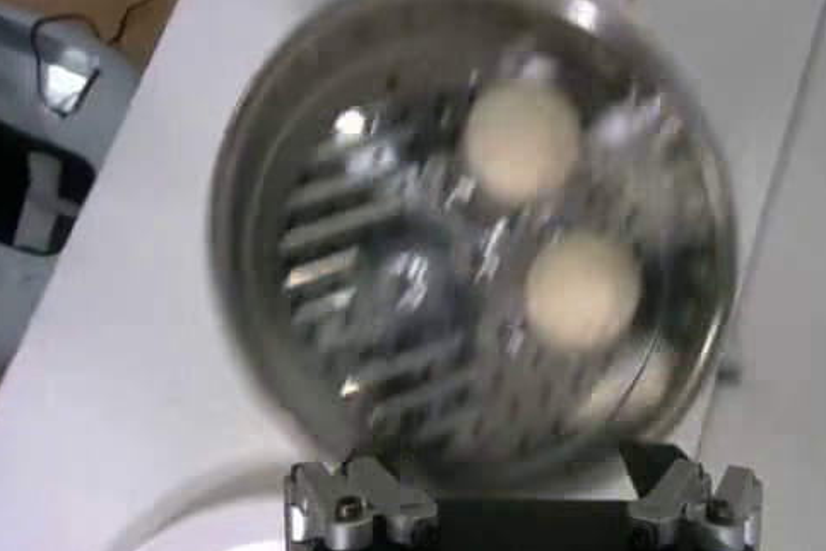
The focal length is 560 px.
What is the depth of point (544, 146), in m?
0.361
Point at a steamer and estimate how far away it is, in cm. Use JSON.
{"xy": [329, 254], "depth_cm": 35.9}
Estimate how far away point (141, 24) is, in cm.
103.4
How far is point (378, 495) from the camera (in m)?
0.158
